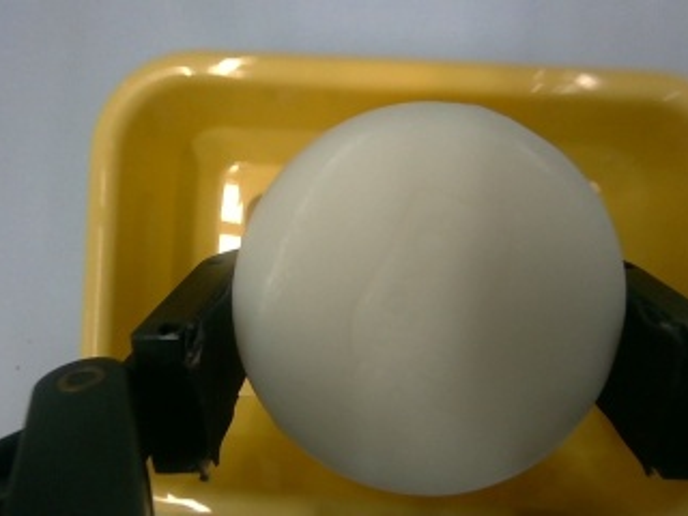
Question: what depth is the spot at pixel (495, 136) at
Answer: around 6.4 cm

Question: Which sits closer to the camera, the spot at pixel (416, 41) or the soap at (431, 291), in this frame?
Answer: the soap at (431, 291)

Question: which of the yellow dish at (136, 170) and the spot at pixel (80, 222) does the camera see from farther away
Answer: the spot at pixel (80, 222)

Question: I want the one farther from the camera, the spot at pixel (265, 63) or the spot at pixel (426, 416).
Answer: the spot at pixel (265, 63)

Question: What's the straight distance from the spot at pixel (416, 41) over to the yellow dish at (136, 170)?
Answer: around 7.9 cm

Question: i need the depth for the spot at pixel (256, 121)
Answer: around 10.6 cm

Question: Say how far the spot at pixel (495, 136) is from the soap at (431, 291).
Answer: around 2.3 cm

Question: I want to know how far the spot at pixel (622, 89) is from the camera.
Answer: around 8.7 cm

